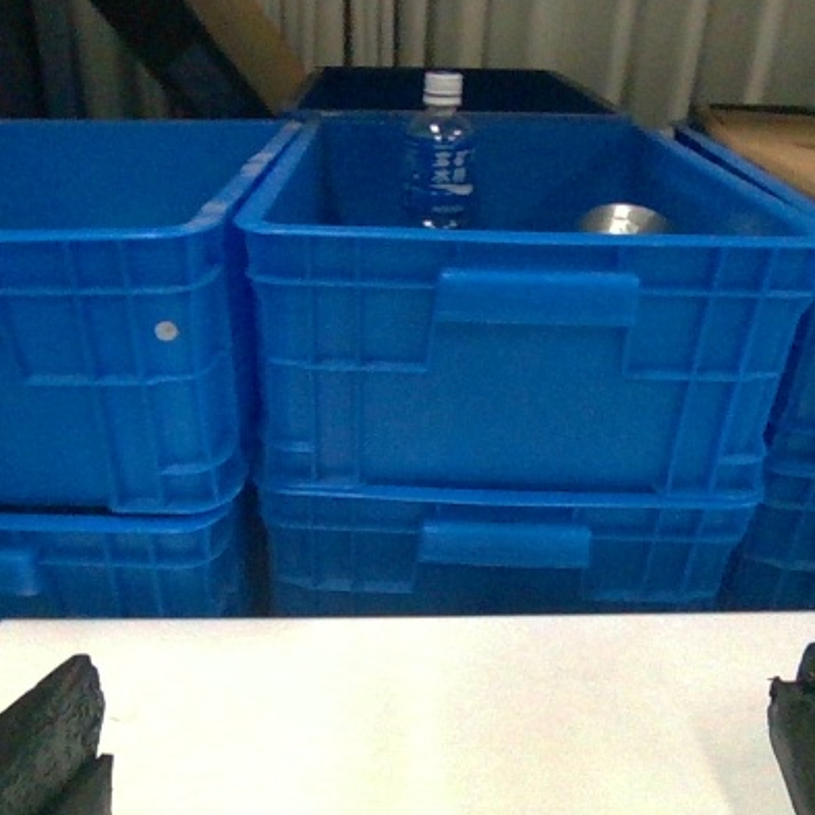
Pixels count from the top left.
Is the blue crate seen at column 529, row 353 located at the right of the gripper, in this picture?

Yep

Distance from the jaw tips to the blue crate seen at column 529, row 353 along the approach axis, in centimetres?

35.5

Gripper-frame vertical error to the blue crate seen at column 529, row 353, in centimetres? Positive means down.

10.7

